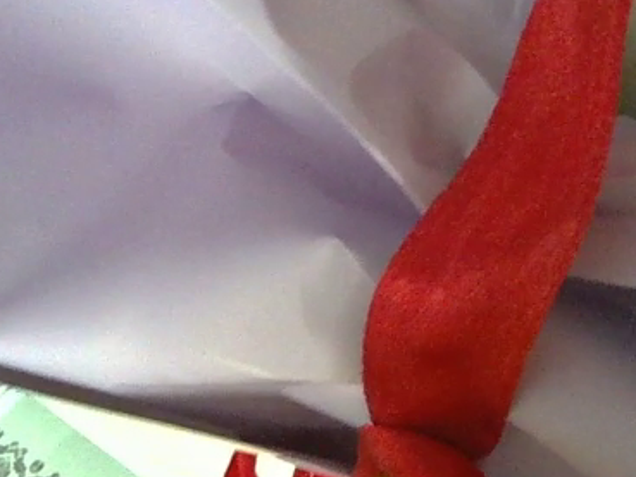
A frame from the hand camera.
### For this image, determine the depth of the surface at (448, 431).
3.3 in

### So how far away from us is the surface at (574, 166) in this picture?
2.8 in

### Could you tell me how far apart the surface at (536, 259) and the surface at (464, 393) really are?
0.7 in

